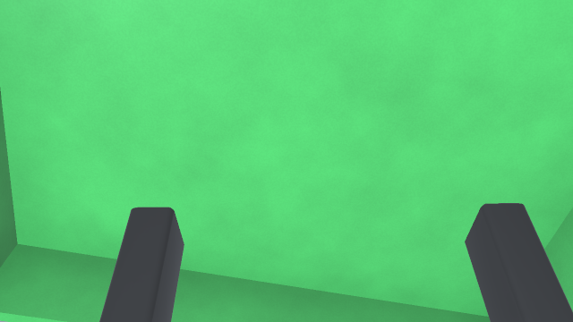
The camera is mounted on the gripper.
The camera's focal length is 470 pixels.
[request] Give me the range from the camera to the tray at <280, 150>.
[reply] The camera is 235mm from the tray at <280, 150>.
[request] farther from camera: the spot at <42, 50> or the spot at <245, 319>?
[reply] The spot at <245, 319> lies farther out.
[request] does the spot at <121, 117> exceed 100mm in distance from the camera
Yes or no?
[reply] Yes.
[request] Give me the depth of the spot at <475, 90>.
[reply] The camera is 219mm from the spot at <475, 90>.
